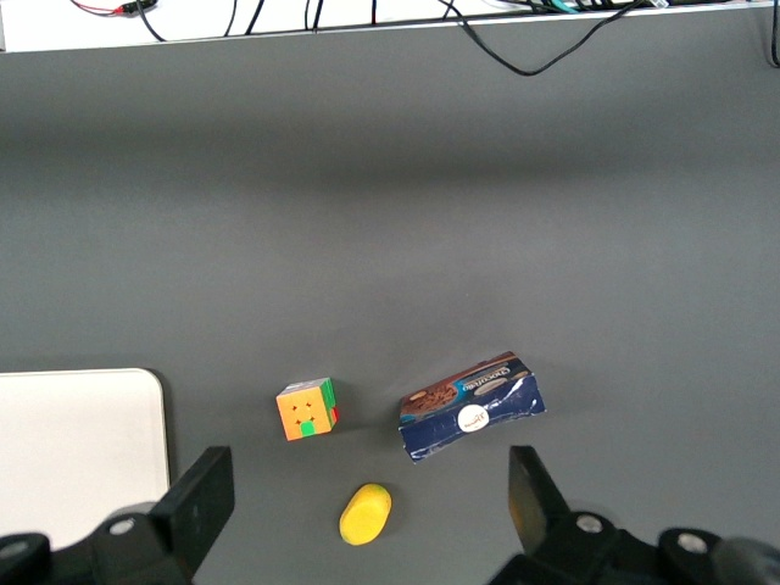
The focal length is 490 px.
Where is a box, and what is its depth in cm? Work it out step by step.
Position in the image: (496, 390)
Endpoints: (400, 431), (534, 378)
Size in the image = sqrt((534 - 400)^2 + (431 - 378)^2) = 144 px
True size: about 15.4 cm
Depth = focal length * true size / size in the image = 490 * 15.4 / 144 = 52.4 cm
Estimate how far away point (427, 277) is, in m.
0.621
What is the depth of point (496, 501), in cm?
64.4
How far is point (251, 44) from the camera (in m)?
0.611
